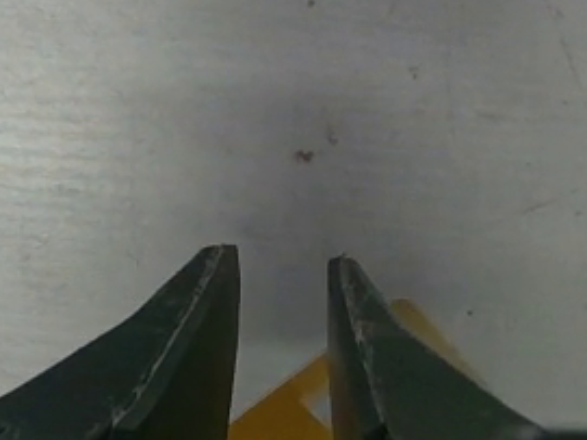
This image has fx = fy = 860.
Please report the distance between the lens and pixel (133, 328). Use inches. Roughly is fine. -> Its depth is about 4 inches.
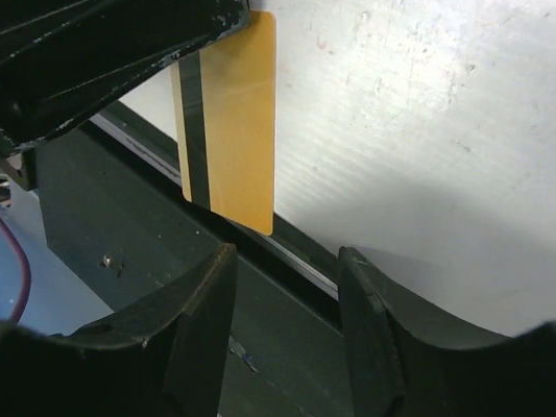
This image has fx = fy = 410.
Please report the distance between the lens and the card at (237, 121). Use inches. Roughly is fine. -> Its depth is about 6 inches.
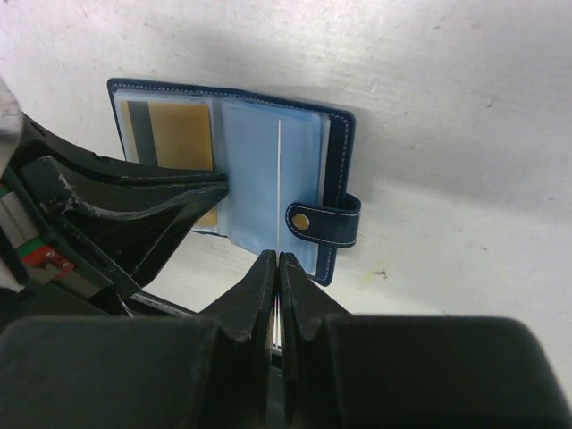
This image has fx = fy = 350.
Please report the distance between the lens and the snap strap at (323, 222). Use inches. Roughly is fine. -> Its depth is about 7 inches.
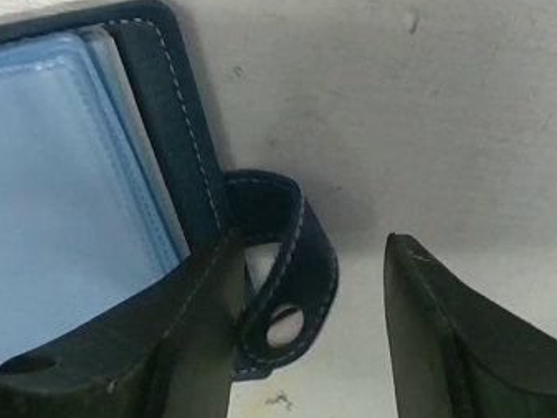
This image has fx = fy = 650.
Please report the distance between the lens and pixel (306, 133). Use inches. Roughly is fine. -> Its depth is about 6 inches.
